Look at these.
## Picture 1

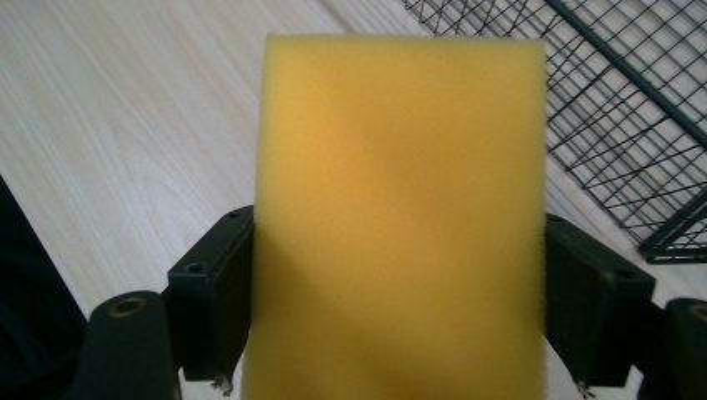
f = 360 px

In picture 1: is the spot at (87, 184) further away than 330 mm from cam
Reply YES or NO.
NO.

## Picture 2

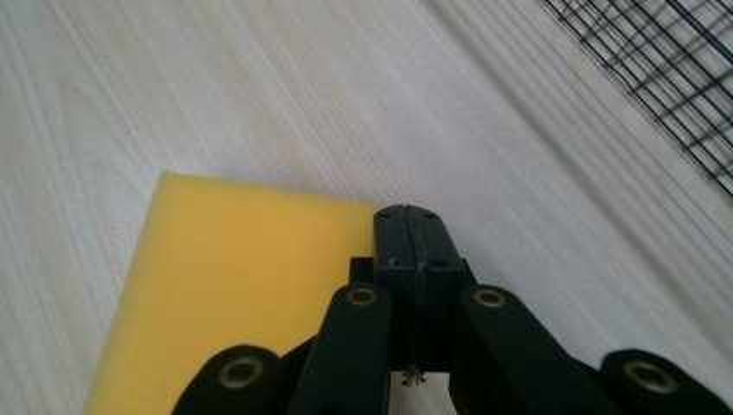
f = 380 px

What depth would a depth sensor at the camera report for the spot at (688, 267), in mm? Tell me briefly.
125 mm from the camera.

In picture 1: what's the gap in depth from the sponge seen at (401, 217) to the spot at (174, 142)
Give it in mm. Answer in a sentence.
It's 131 mm farther away.

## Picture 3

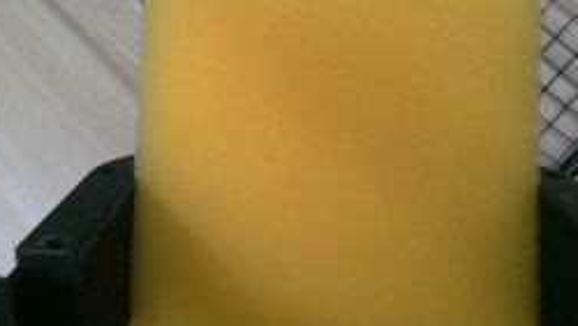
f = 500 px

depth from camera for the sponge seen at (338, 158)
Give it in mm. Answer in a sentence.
Its depth is about 82 mm.

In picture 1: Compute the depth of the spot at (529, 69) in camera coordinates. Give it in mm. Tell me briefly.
Close to 82 mm.

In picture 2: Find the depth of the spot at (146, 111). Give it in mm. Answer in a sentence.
I'd estimate 151 mm.

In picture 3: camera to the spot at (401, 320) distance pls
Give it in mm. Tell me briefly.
Estimated at 81 mm.

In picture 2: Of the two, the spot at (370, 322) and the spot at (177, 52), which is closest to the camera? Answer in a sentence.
That's the spot at (370, 322).

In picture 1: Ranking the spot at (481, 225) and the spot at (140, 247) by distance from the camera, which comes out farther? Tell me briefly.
The spot at (140, 247), by depth.

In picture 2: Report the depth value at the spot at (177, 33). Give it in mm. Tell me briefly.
Close to 158 mm.

